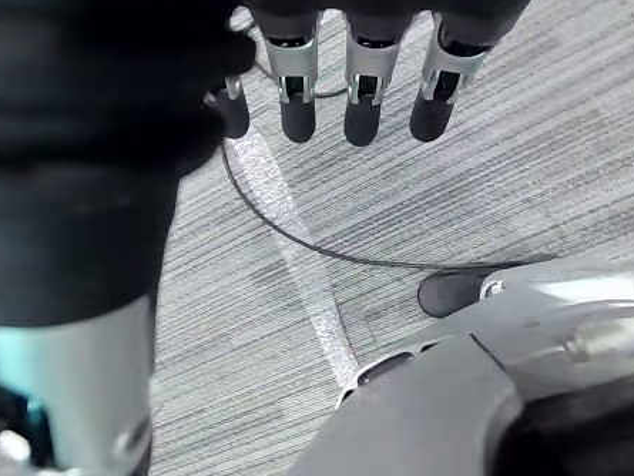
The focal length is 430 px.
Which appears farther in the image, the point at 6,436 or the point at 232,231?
the point at 232,231

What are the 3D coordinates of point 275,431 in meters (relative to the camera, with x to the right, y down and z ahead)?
(-0.066, 0.305, 0.694)

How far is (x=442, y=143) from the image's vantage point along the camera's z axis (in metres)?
0.618

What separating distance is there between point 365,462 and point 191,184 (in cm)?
65.9

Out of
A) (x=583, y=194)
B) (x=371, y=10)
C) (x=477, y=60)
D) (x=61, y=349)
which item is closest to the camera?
(x=61, y=349)

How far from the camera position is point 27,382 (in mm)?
60

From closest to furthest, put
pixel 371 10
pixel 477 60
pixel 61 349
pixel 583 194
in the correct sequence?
pixel 61 349 < pixel 371 10 < pixel 477 60 < pixel 583 194

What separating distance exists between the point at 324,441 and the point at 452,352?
5.9 centimetres

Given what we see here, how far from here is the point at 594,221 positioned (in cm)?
57.3

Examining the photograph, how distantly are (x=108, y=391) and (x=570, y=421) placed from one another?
0.124 m

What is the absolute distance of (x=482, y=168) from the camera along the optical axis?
23.84 inches

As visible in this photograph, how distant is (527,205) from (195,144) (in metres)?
0.614

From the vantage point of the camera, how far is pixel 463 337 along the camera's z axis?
7.39 inches

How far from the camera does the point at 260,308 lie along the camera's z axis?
69.4cm

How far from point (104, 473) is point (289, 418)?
66.4cm

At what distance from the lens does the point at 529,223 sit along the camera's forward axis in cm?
59.3

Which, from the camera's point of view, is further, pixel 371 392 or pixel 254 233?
pixel 254 233

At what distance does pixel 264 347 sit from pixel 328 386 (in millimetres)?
117

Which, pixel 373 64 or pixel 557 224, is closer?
pixel 373 64

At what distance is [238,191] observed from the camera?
2.305 feet

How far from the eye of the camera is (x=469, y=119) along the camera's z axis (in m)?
0.607

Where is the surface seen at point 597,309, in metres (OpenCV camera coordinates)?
(0.118, 0.030, 0.187)

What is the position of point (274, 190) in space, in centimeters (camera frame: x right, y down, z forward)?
(-6.9, -7.8, 68.7)
